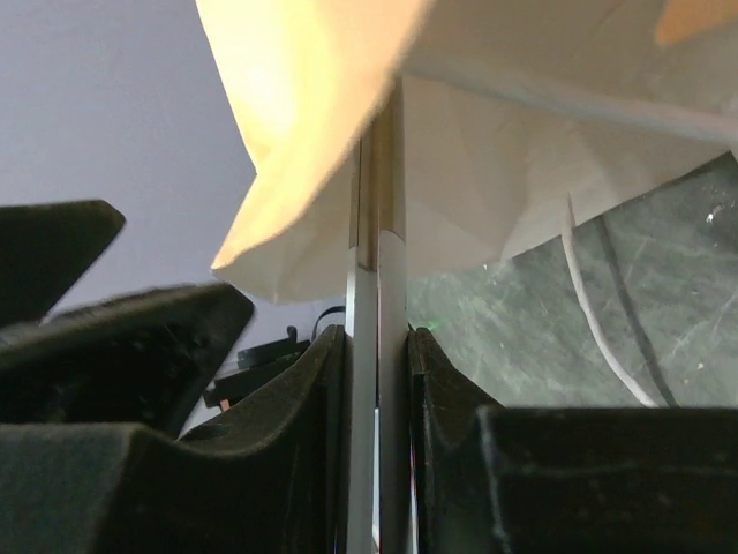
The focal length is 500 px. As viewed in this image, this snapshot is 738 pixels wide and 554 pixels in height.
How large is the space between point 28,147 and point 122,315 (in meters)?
0.501

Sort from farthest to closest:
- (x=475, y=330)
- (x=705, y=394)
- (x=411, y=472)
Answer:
(x=475, y=330) → (x=705, y=394) → (x=411, y=472)

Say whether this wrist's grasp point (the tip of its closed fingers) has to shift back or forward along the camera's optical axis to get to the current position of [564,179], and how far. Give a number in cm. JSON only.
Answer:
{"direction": "forward", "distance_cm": 3.5}

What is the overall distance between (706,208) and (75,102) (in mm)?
530

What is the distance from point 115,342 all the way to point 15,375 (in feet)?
0.052

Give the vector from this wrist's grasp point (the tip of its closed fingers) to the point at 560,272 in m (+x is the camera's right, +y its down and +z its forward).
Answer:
(0.078, -0.020, 0.058)

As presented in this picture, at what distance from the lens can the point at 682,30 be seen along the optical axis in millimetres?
132

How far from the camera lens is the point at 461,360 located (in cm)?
32.3

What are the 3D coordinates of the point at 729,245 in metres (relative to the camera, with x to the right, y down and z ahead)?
(0.101, -0.009, 0.134)

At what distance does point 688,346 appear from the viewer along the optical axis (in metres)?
0.155

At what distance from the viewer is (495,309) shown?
265mm

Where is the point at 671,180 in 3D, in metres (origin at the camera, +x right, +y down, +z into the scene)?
(0.092, -0.029, 0.146)

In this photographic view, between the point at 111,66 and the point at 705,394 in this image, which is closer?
the point at 705,394

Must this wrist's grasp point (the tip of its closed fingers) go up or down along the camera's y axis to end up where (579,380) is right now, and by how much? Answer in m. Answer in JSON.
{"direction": "down", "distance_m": 0.027}

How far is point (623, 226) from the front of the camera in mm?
169

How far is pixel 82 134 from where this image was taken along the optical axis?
1.651 ft

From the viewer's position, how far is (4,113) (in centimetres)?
46.9

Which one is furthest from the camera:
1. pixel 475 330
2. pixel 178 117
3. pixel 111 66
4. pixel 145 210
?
pixel 145 210

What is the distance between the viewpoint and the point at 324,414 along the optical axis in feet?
0.353

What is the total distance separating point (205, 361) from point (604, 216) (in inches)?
5.62

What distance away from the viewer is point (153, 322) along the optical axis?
3.98 inches

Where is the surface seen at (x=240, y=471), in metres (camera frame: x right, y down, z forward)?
(-0.014, 0.022, 0.057)

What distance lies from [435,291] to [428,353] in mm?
222

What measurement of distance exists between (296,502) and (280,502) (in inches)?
0.43

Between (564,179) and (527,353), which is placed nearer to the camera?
(564,179)

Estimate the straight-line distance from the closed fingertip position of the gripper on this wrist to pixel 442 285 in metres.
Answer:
0.179

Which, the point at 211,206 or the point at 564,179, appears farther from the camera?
the point at 211,206
